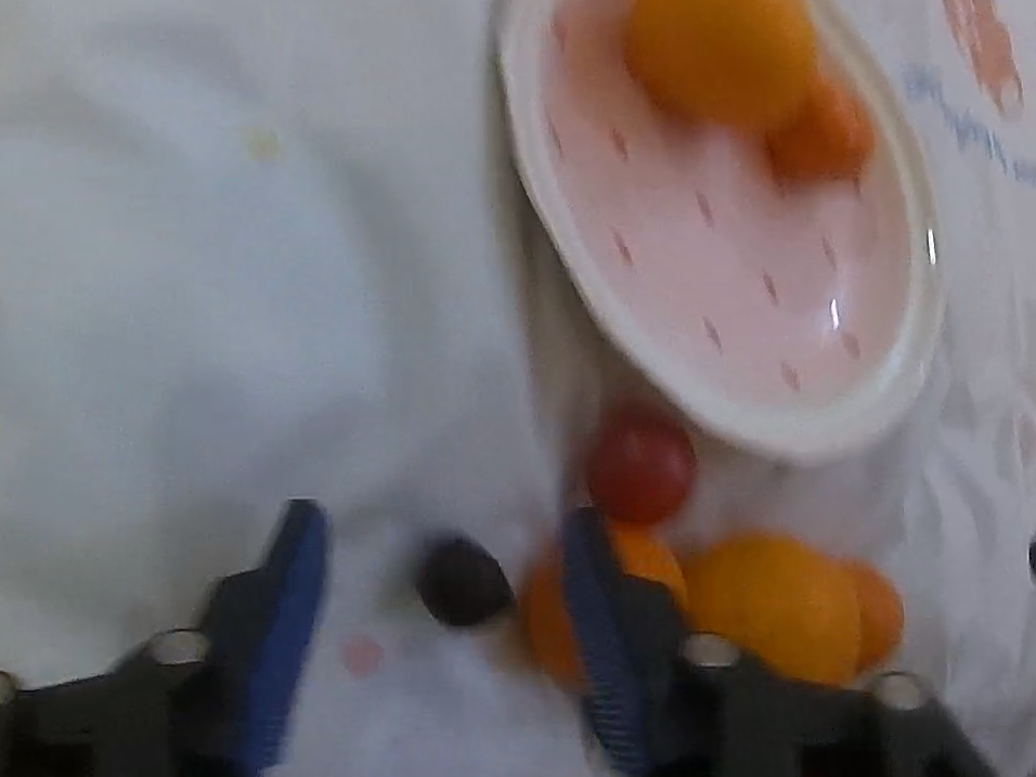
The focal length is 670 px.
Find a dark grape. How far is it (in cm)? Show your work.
Pixel: (463, 582)
Edge pixels: (422, 601), (498, 563)
Span in the image = sqrt((498 - 422)^2 + (601 - 563)^2) = 85 px
Actual span ≈ 2.0 cm
Depth = focal length * actual span / span in the image = 670 * 2.0 / 85 = 15.8 cm
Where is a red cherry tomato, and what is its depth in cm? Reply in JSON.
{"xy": [639, 466], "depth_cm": 16.7}
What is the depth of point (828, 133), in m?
0.196
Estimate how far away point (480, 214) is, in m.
0.162
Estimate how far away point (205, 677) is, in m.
0.074
